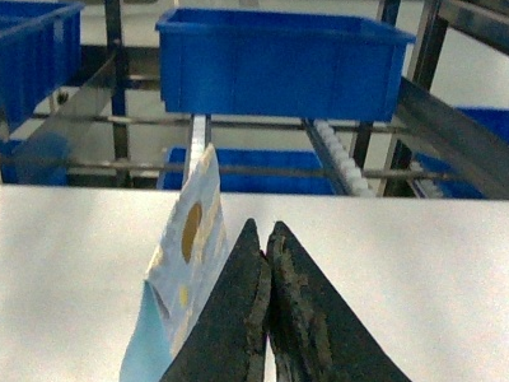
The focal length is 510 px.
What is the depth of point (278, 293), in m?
0.082
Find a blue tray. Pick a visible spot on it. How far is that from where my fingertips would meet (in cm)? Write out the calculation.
Where the fingertips would meet: at (264, 231), depth ≈ 10.1 cm
Blue tray: at (215, 71), depth ≈ 93.8 cm
Ahead = object depth - fingertip depth = 93.8 - 10.1 = 83.7 cm
Right of the fingertips ≈ -1.6 cm
Down from the fingertips ≈ -10.3 cm
Straight-line distance = sqrt(ahead^2 + right^2 + down^2) = sqrt(83.7^2 + (-1.6)^2 + (-10.3)^2) = 84.3 cm
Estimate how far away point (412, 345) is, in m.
0.394
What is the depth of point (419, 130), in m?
0.992
